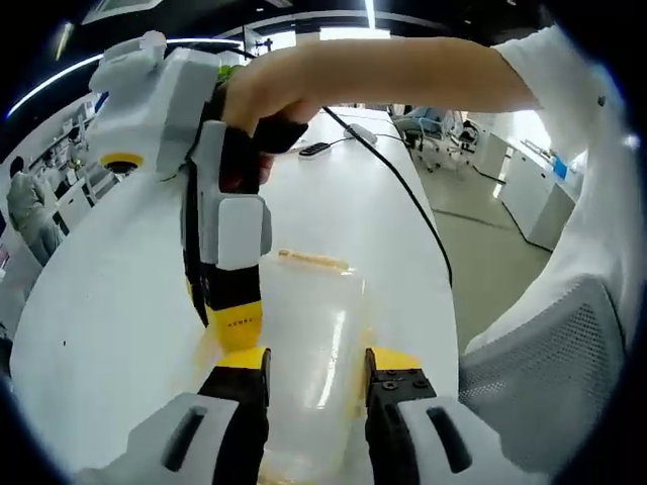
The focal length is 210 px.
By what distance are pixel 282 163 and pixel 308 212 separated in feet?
0.780

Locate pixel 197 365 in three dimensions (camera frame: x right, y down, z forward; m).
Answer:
(-0.128, 0.120, 0.171)

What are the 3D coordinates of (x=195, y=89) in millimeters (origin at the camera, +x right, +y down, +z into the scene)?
(-53, -67, 59)

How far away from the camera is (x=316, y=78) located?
8.6cm

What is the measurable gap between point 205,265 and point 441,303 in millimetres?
245

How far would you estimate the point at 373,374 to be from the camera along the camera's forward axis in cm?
8.4

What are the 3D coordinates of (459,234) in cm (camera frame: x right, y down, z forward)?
(113.2, -11.9, 148.7)

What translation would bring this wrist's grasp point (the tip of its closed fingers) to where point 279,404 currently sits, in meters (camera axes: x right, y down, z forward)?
(-0.034, 0.087, 0.027)

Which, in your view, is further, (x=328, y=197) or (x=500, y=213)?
(x=500, y=213)

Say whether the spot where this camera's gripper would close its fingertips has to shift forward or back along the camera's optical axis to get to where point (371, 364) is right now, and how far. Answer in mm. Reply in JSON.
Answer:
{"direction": "back", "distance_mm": 31}

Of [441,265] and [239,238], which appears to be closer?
[239,238]

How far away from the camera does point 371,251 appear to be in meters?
0.285

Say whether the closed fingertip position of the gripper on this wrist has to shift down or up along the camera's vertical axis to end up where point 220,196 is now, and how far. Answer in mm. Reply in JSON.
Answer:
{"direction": "up", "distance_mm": 72}

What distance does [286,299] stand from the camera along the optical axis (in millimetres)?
233

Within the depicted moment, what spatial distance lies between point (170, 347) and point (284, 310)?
147 millimetres

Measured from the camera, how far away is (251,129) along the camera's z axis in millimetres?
87

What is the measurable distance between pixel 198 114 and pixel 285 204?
0.990 ft

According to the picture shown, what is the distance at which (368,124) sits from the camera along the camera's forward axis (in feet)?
2.781

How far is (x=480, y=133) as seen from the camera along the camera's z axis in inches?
88.79

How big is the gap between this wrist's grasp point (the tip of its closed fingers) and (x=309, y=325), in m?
0.091

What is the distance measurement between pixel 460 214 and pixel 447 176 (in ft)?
2.860

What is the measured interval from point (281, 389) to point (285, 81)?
227 millimetres

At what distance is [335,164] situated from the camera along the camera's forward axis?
0.494m

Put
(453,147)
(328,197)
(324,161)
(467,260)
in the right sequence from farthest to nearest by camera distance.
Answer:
1. (453,147)
2. (467,260)
3. (324,161)
4. (328,197)

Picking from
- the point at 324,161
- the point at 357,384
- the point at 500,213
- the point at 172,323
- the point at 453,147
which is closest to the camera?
the point at 357,384

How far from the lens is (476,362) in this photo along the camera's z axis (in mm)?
158

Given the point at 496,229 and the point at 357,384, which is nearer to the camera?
the point at 357,384
